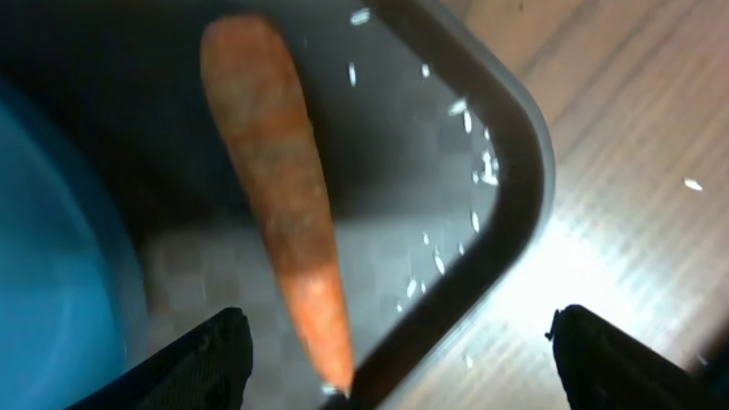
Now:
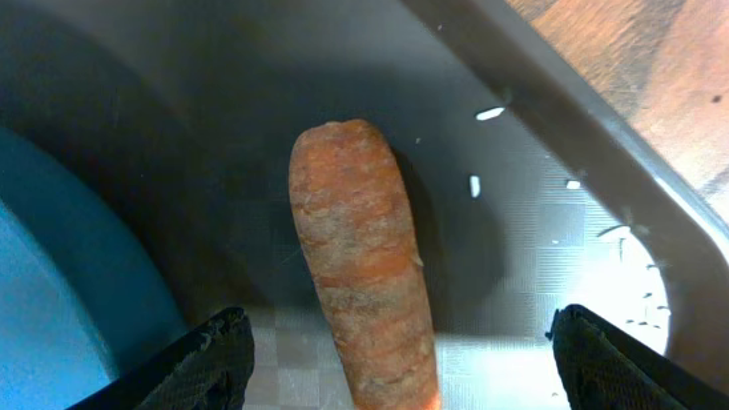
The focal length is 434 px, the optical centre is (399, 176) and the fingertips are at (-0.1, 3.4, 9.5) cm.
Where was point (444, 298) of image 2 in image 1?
[337, 182]
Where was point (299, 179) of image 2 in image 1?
[210, 58]
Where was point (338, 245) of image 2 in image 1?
[244, 106]
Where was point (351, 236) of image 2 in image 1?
[255, 99]
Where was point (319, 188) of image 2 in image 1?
[227, 62]
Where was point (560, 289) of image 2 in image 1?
[422, 160]
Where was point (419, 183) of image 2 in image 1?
[309, 75]
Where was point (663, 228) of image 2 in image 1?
[491, 102]
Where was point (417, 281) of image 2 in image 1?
[309, 140]
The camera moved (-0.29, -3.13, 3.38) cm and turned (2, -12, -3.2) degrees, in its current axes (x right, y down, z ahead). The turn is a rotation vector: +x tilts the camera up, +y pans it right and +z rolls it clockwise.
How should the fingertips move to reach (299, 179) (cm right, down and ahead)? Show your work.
Match in image 1: (210, 58)
Lens distortion: small
Corrected for the turn = (210, 58) rotated by (-2, 12, 3.2) degrees = (317, 74)
Disparity in y = 74 - 179 = -105 px
Pixels from centre = 74 - 176 = -102 px
Depth = (focal length * move down - pixels from centre * move ahead) / disparity = (434 * (-3.13) - (-102) * 3.38) / (-105) = (-1358.42 - (-344.76)) / (-105) = -1013.66 / (-105) = 9.7 cm
Right of the camera = (x - centre x) * depth / focal length = (299 - 399) * 9.7 / 434 = -2.2 cm
Down from the camera = (y - centre y) * depth / focal length = (179 - 176) * 9.7 / 434 = 0.1 cm
Offset = (right, down, depth) - fingertips = (-2.2, 0.1, 9.7) - (-0.1, 3.4, 9.5) = (-2.1, -3.3, 0.2) cm
Between the fingers? no
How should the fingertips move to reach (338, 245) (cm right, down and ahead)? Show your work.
Match in image 1: (244, 106)
Lens distortion: small
Corrected for the turn = (244, 106) rotated by (-2, 12, 3.2) degrees = (345, 119)
Disparity in y = 119 - 245 = -126 px
Pixels from centre = 119 - 176 = -57 px
Depth = (focal length * move down - pixels from centre * move ahead) / disparity = (434 * (-3.13) - (-57) * 3.38) / (-126) = (-1358.42 - (-192.66)) / (-126) = -1165.76 / (-126) = 9.3 cm
Right of the camera = (x - centre x) * depth / focal length = (338 - 399) * 9.3 / 434 = -1.3 cm
Down from the camera = (y - centre y) * depth / focal length = (245 - 176) * 9.3 / 434 = 1.5 cm
Offset = (right, down, depth) - fingertips = (-1.3, 1.5, 9.3) - (-0.1, 3.4, 9.5) = (-1.2, -1.9, -0.2) cm
Between the fingers? maybe
